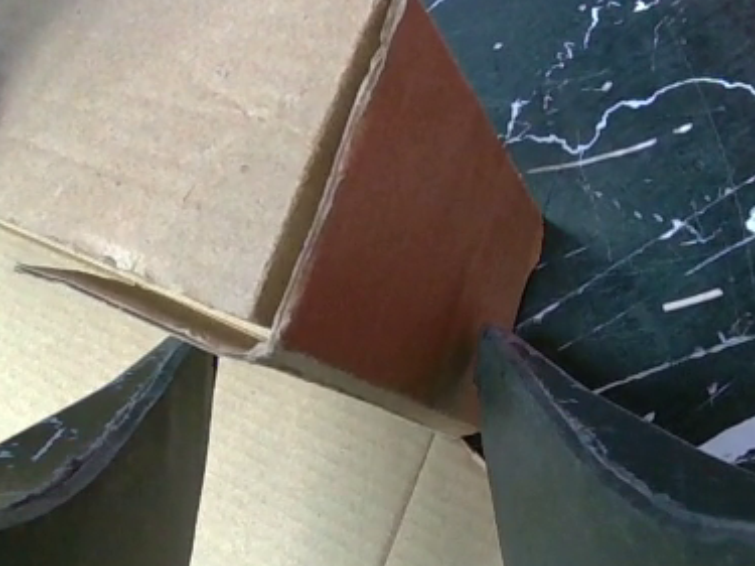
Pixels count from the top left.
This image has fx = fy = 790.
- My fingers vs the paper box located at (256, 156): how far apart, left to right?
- 1.1 cm left
